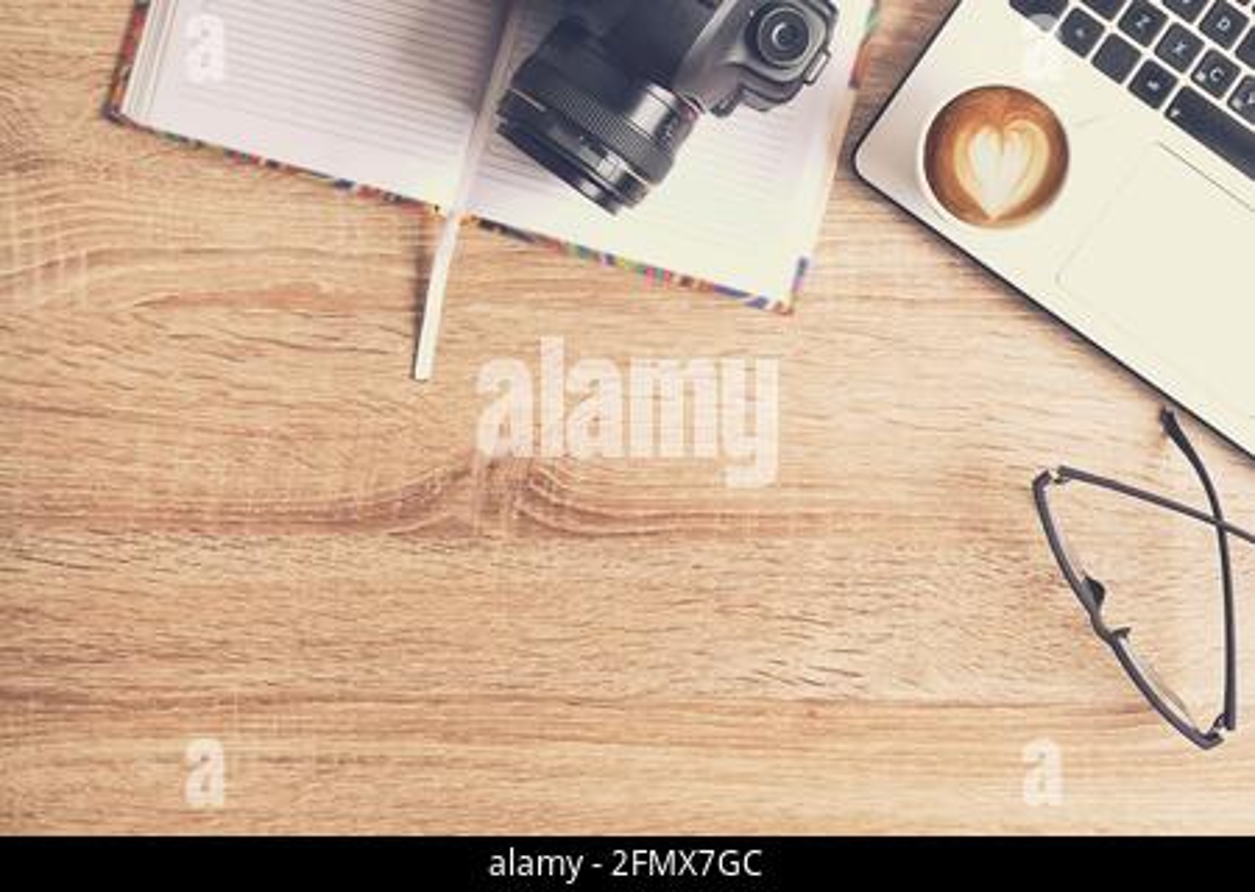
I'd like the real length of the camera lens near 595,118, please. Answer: Probably 72 mm.
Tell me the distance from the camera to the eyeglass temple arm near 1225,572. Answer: Somewhere near 861 mm.
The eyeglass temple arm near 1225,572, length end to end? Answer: My estimate is 137 mm.
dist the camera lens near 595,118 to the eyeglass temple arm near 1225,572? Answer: Around 330 mm.
